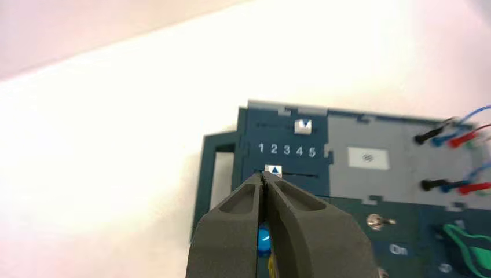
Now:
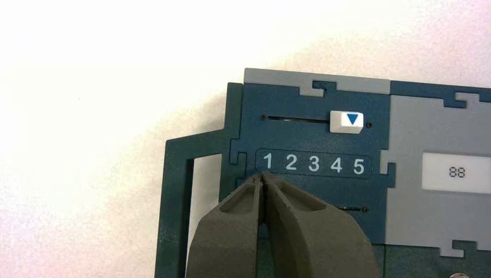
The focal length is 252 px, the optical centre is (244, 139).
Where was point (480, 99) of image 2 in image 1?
[376, 119]
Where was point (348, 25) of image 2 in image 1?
[309, 85]
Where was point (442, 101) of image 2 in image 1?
[355, 119]
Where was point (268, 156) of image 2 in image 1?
[261, 145]
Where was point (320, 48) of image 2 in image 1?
[292, 98]
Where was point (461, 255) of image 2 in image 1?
[375, 203]
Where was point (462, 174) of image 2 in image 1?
[371, 158]
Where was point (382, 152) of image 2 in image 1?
[324, 145]
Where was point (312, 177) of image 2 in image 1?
[286, 157]
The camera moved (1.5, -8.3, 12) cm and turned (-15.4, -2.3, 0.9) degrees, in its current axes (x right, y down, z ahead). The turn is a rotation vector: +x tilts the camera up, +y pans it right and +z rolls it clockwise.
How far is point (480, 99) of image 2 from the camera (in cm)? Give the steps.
In image 1: (376, 119)
Lens distortion: small
Corrected for the turn = (376, 119) rotated by (15.4, 2.3, -0.9) degrees = (397, 44)
Shift in x = 397 - 480 = -83 px
Pixels from centre = 397 - 244 = 153 px
Depth = (focal length * move right - pixels from centre * move ahead) / shift = (252 * 1.5 - 153 * 12) / (-83) = (378 - 1836) / (-83) = -1458 / (-83) = 17.6 cm
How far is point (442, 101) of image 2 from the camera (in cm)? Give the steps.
In image 1: (355, 119)
Lens distortion: small
Corrected for the turn = (355, 119) rotated by (15.4, 2.3, -0.9) degrees = (374, 44)
Shift in x = 374 - 442 = -68 px
Pixels from centre = 374 - 244 = 130 px
Depth = (focal length * move right - pixels from centre * move ahead) / shift = (252 * 1.5 - 130 * 12) / (-68) = (378 - 1560) / (-68) = -1182 / (-68) = 17.4 cm
